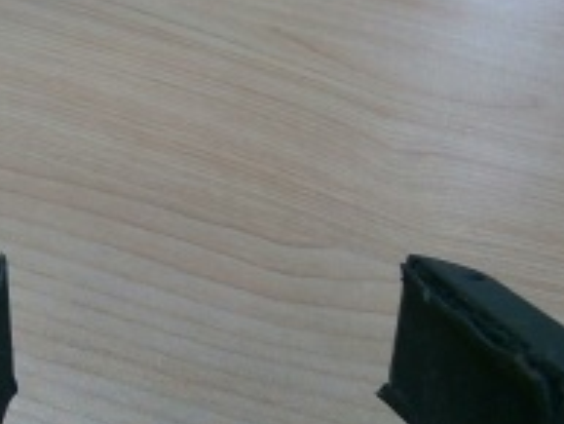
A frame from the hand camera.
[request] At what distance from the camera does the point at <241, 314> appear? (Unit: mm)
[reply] 161mm.
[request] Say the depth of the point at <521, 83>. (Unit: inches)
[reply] 10in.
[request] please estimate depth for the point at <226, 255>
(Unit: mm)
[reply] 171mm.
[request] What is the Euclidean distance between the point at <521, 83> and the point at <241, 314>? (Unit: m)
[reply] 0.15m.
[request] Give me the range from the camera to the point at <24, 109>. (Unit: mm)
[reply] 189mm.
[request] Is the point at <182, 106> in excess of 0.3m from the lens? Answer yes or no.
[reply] No.
